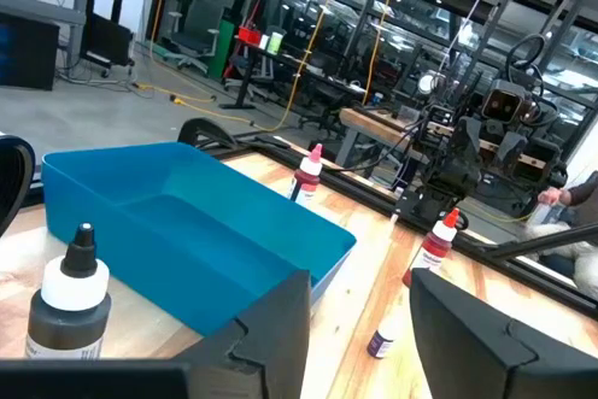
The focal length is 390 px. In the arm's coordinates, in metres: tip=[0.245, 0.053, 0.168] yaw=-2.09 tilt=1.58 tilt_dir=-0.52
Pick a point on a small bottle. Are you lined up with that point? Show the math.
Small bottle: pixel (380, 344)
Spot straight below the gripper: below the image
Error right in the image ≈ 0.103 m
Error up in the image ≈ 0.212 m
Image right, in the arm's axes = (cos(yaw), sin(yaw)) = (cos(-2.09), sin(-2.09)) = (-0.496, -0.868)
Image up, in the arm's axes = (-sin(yaw), cos(yaw)) = (0.868, -0.496)
Move = error right · image right + error up · image up = 0.103 · (-0.496, -0.868) + 0.212 · (0.868, -0.496) = (0.133, -0.195) m
Target = tip + move = (0.245, 0.053) + (0.133, -0.195) = (0.378, -0.142) m
Distance to move = √(0.133² + (-0.195)²) = 0.236 m
Lined up (within 0.02 m)? 0.236 ≥ 0.02, so no
